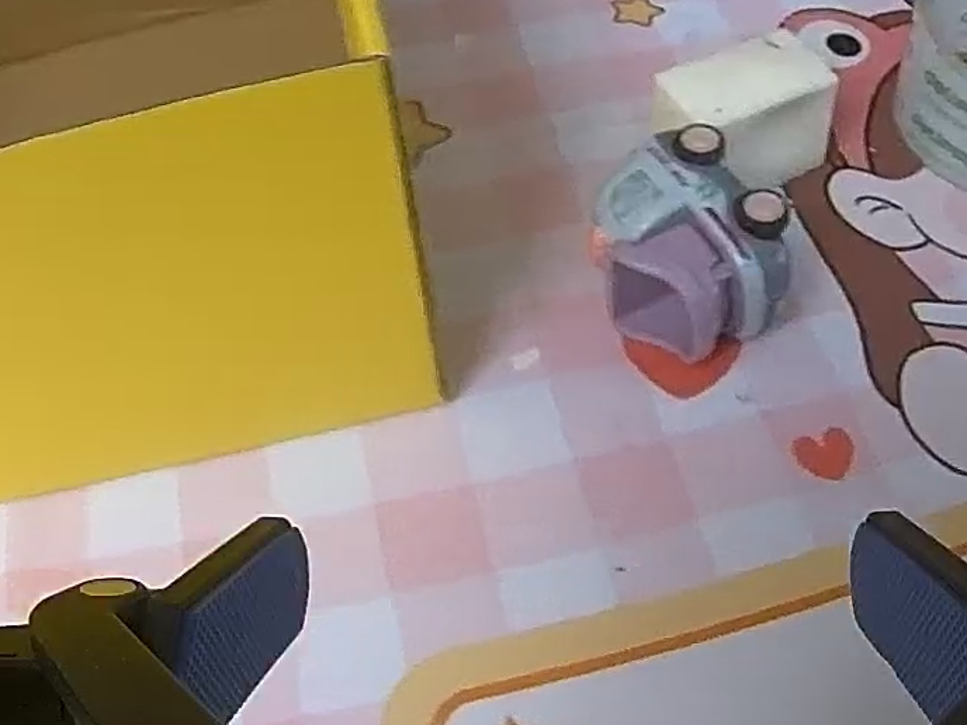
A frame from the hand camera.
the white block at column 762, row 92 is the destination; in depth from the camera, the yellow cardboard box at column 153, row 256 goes farther
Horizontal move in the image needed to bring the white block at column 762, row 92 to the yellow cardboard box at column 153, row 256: left.
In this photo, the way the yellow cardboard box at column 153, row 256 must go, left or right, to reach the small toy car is right.
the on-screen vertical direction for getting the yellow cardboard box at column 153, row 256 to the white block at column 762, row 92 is up
